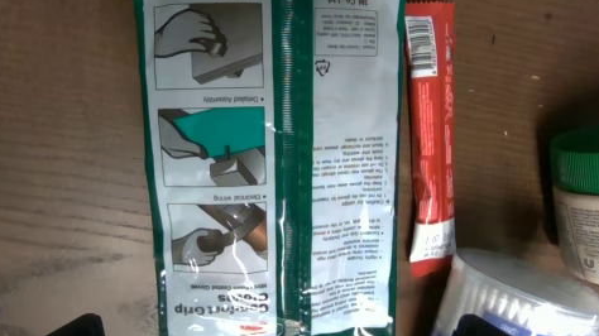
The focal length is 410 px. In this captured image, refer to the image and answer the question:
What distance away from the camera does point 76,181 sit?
203 mm

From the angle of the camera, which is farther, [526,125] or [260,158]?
[526,125]

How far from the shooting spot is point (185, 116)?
0.641ft

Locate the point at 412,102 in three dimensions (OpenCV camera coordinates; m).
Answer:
(0.062, -0.036, 0.232)

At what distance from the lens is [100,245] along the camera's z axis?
8.29 inches

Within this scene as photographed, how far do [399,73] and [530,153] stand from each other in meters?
0.109

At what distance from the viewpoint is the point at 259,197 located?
207 mm

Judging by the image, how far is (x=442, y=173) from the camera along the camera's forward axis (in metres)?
0.240

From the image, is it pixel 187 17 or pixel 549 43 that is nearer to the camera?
pixel 187 17

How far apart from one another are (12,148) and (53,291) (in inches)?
3.05

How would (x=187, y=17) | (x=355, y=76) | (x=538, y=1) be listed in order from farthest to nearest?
(x=538, y=1)
(x=355, y=76)
(x=187, y=17)

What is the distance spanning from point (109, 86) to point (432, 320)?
23.8cm

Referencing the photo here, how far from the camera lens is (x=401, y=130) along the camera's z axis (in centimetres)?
23.9

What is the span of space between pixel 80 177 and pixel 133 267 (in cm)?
5.5

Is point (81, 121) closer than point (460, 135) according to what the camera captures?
Yes

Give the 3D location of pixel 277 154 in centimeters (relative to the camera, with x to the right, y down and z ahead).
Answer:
(-1.1, -0.6, 20.6)

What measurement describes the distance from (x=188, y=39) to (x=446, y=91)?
0.141 meters

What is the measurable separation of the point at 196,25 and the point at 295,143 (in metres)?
0.072

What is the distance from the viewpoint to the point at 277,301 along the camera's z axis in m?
0.223

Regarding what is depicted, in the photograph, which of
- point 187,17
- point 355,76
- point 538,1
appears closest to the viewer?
point 187,17

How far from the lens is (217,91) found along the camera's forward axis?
0.196 meters

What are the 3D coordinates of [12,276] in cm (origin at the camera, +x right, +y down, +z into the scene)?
(-15.0, 5.6, 20.2)

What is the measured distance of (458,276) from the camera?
0.231m
